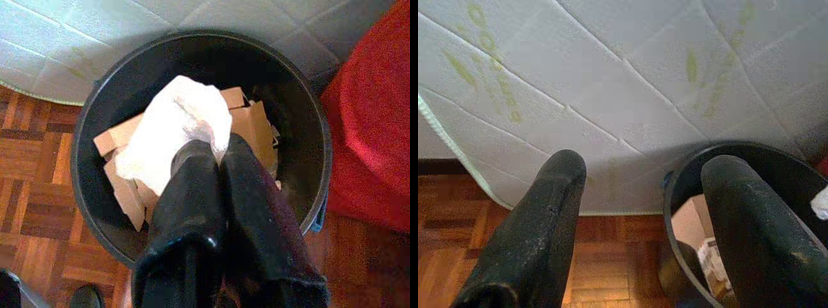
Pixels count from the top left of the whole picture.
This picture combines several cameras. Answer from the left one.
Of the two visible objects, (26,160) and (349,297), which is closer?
(349,297)

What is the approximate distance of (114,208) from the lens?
0.338m

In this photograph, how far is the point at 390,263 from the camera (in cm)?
52.0

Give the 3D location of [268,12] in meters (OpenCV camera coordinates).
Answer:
(0.073, -0.154, 0.283)

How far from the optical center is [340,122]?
0.290 m

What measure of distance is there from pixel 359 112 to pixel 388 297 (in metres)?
0.463

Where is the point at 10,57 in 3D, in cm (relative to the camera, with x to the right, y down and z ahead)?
(-32.5, -16.1, 43.9)

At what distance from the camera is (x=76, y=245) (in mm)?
581

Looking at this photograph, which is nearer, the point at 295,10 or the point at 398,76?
the point at 398,76

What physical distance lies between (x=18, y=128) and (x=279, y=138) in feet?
2.145

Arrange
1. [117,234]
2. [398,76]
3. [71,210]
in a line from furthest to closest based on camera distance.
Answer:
[71,210], [117,234], [398,76]

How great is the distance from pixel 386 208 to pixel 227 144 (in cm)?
34.5

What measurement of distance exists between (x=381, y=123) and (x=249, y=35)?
18.3 cm

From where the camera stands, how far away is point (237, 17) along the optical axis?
29.5 centimetres

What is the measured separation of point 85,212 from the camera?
29.0cm

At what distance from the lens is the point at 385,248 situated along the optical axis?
526 millimetres

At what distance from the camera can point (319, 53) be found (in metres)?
0.347
